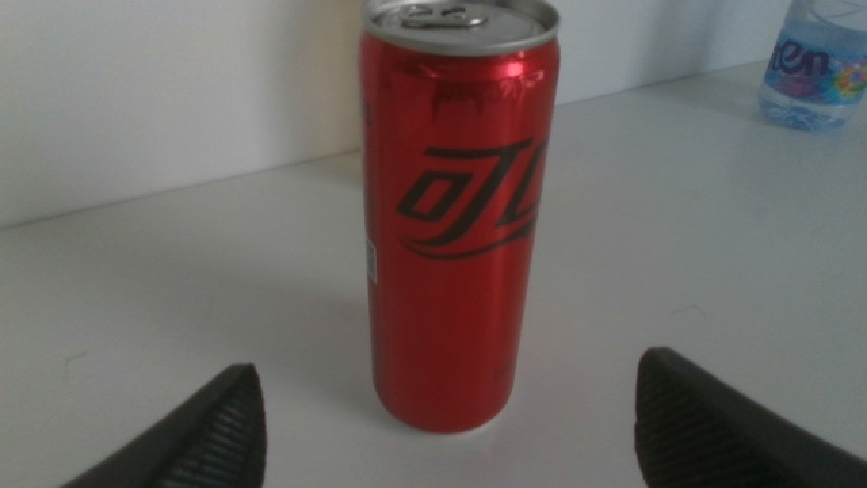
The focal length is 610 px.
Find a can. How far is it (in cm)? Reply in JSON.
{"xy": [454, 204], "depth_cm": 17.5}
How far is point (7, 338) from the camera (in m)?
0.28
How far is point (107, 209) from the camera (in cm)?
36.6
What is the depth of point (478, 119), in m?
0.16
